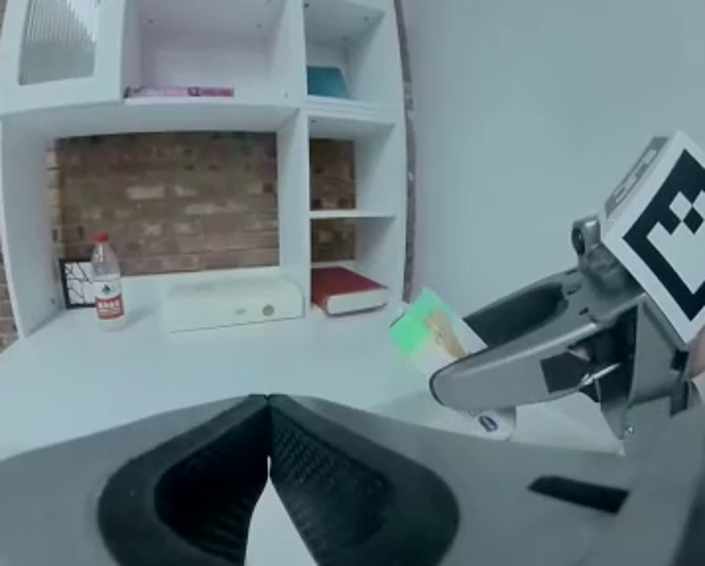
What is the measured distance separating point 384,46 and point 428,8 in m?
0.489

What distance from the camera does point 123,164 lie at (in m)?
0.662

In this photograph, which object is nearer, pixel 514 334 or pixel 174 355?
pixel 514 334

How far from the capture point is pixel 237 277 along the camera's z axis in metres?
0.819

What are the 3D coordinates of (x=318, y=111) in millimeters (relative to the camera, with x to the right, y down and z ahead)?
(-64, -402, 634)

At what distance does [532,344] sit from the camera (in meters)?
0.154

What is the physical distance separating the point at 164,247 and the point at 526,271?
110.5 cm

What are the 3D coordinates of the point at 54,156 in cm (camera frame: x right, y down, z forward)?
(-86.1, -36.9, 54.0)

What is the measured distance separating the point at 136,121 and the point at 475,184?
41.03 inches

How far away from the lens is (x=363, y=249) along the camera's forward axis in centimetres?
98.6

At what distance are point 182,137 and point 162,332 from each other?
1.961ft

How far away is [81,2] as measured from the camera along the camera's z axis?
289 millimetres

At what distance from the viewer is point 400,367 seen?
0.538 metres

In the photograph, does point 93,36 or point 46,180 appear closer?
point 93,36

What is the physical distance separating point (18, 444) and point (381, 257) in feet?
2.963

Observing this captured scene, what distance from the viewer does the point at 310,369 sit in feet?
1.671

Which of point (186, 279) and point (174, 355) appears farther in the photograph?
point (186, 279)

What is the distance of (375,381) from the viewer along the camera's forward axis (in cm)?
49.2

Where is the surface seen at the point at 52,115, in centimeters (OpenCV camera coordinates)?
(-62.0, -35.9, 36.1)

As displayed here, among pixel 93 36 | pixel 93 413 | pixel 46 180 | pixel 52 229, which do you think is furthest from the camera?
pixel 52 229

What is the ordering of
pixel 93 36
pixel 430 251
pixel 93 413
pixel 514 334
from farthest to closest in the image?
pixel 430 251 > pixel 93 36 > pixel 93 413 > pixel 514 334

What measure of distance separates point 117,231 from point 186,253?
232 millimetres

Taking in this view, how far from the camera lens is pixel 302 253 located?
0.714 metres
